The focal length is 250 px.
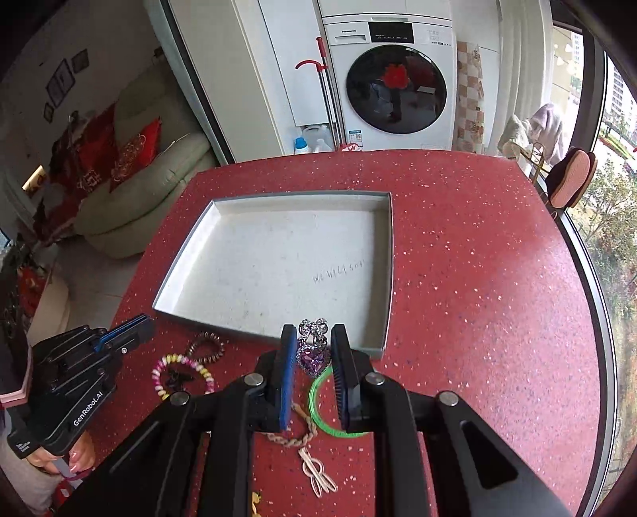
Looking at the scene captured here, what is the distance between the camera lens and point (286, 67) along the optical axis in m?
0.890

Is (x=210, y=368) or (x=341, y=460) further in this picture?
(x=210, y=368)

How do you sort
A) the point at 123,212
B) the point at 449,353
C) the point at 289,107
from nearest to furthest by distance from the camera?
1. the point at 449,353
2. the point at 123,212
3. the point at 289,107

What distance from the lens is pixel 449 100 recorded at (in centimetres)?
84.1

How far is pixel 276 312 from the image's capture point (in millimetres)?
276

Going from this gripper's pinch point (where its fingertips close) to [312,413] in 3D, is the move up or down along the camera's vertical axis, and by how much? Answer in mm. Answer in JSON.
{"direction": "down", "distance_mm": 95}

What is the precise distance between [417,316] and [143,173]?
3.994 feet

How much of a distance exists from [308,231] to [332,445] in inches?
10.45

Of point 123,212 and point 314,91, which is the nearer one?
point 123,212

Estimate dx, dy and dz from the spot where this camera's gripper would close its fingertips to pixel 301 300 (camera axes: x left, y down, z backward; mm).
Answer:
(12, -4, -148)

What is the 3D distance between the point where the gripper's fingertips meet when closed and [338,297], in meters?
0.144

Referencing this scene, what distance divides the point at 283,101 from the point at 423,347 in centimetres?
128.2

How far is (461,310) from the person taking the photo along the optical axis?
0.760 ft

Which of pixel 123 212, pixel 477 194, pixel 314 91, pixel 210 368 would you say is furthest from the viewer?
pixel 314 91

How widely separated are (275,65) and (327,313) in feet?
4.080

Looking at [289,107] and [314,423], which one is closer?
[314,423]

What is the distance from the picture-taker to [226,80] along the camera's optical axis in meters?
0.723

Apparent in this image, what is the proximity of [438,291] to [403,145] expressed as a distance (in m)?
1.183

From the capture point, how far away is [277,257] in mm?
321

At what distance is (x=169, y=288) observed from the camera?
30.6 centimetres

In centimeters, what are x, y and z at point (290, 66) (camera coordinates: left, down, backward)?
(10.6, -101.0, -88.1)

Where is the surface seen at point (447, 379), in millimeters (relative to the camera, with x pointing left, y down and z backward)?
(-133, 106, -197)

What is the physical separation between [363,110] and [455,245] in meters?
1.070

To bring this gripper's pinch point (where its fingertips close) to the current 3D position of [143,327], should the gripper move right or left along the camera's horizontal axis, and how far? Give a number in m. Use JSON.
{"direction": "left", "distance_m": 0.141}

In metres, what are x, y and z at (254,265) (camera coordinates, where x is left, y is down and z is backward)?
(0.076, -0.009, -0.323)

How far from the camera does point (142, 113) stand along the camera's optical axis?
3.438ft

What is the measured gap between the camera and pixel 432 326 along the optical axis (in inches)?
9.11
